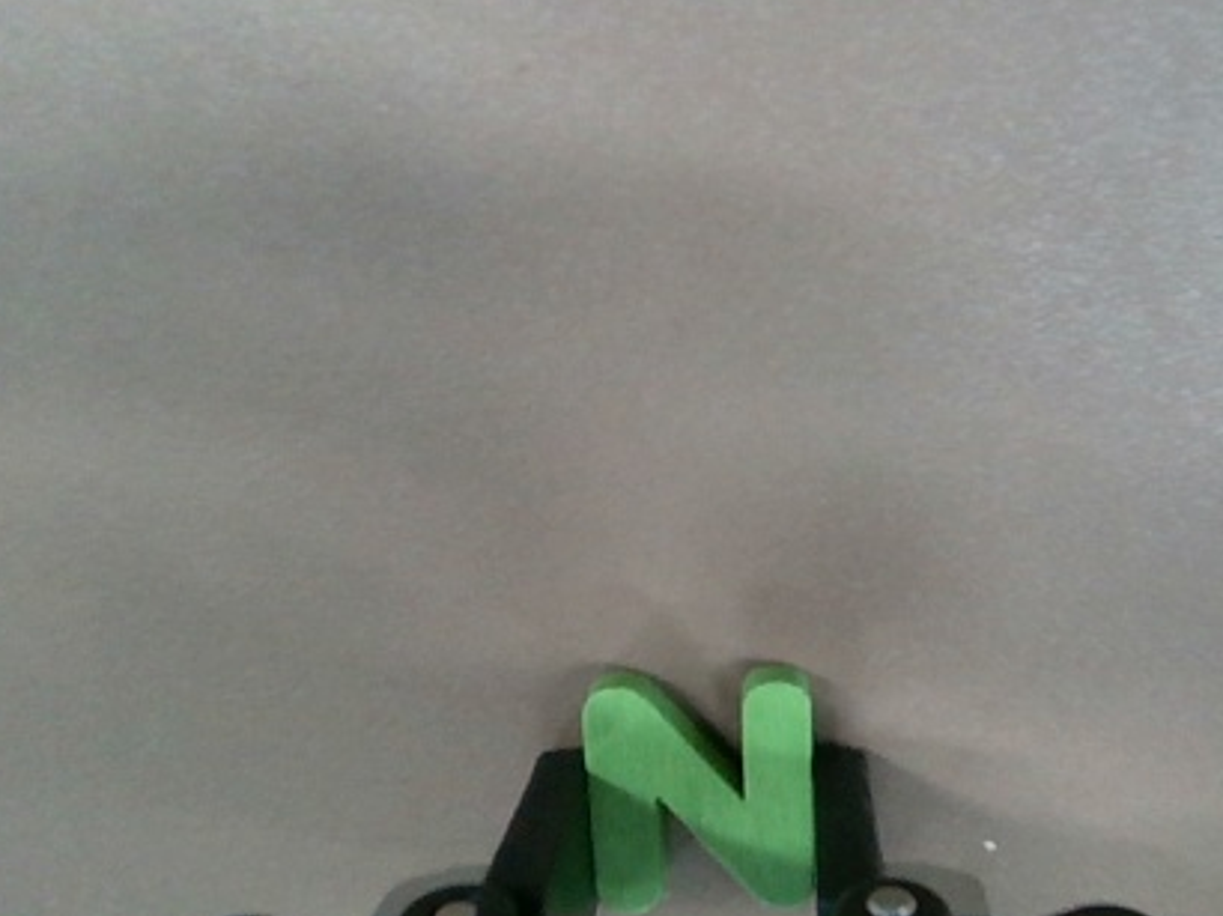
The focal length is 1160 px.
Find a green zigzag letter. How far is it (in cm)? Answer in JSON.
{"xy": [654, 762], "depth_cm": 14.9}
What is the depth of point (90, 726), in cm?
15.9
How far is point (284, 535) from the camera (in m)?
0.155
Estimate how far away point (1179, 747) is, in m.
0.156
